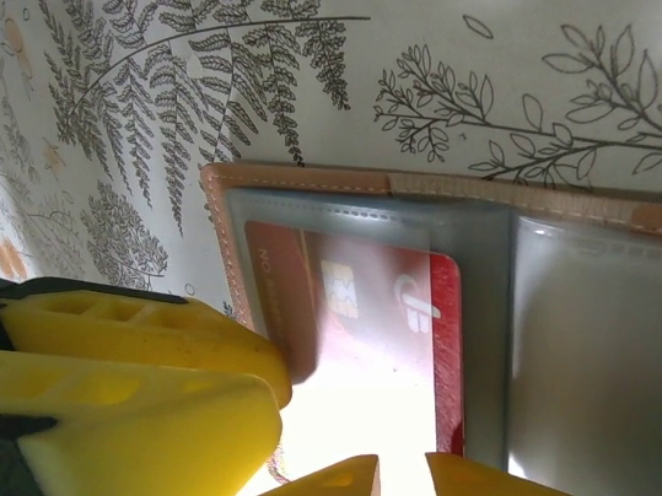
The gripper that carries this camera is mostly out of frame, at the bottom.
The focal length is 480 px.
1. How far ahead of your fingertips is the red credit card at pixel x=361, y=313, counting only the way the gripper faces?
1.5 centimetres.
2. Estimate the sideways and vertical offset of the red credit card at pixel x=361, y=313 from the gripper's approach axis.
Left: 0.8 centimetres, then up: 2.8 centimetres.
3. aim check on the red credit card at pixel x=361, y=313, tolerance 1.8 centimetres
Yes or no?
No.
